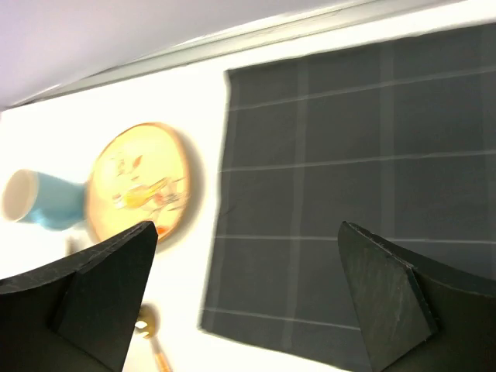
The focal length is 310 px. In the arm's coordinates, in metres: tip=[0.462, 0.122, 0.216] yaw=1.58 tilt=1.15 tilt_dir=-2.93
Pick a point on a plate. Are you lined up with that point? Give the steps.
Plate: pixel (139, 186)
Where the gripper would land if lowered vertically: (326, 247)
Gap right in the picture ≈ -0.269 m
Gap up in the picture ≈ 0.095 m
Picture right, in the arm's axes = (cos(yaw), sin(yaw)) = (cos(1.58), sin(1.58)) = (-0.009, 1.000)
Picture up, in the arm's axes = (-sin(yaw), cos(yaw)) = (-1.000, -0.009)
Move = gap right * picture right + gap up * picture up = -0.269 * (-0.009, 1.000) + 0.095 * (-1.000, -0.009) = (-0.093, -0.270) m
New position = tip + move = (0.462, 0.122) + (-0.093, -0.270) = (0.369, -0.148) m
Distance to move = sqrt((-0.093)^2 + (-0.270)^2) = 0.286 m
Lined up (within 0.02 m)? 0.286 >= 0.02, so no
